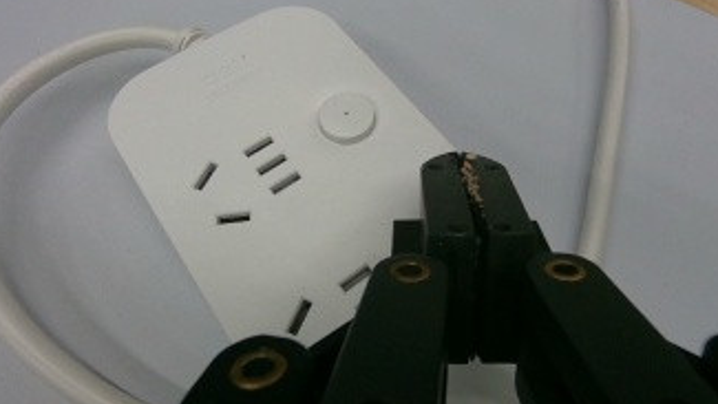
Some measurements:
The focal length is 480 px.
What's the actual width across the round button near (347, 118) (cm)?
about 1.5 cm

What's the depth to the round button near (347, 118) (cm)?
about 12.0 cm

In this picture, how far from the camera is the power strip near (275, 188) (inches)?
about 4.5 in

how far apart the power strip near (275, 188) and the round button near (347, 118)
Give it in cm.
about 2.5 cm

